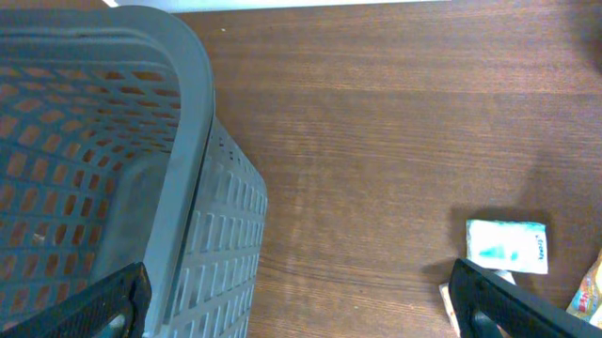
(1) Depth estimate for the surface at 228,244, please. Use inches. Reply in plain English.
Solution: Measured from the camera, the surface at 228,244 is 10.6 inches away.
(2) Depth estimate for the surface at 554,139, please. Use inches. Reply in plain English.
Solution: Measured from the camera, the surface at 554,139 is 14.9 inches away.
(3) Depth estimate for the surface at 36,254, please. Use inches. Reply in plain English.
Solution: Measured from the camera, the surface at 36,254 is 13.3 inches away.
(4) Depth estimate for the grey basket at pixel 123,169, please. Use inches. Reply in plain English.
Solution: Measured from the camera, the grey basket at pixel 123,169 is 17.3 inches away.
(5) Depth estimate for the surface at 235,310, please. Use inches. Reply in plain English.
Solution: Measured from the camera, the surface at 235,310 is 12.6 inches away.
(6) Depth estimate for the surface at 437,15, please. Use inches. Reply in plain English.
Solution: Measured from the camera, the surface at 437,15 is 17.7 inches away.
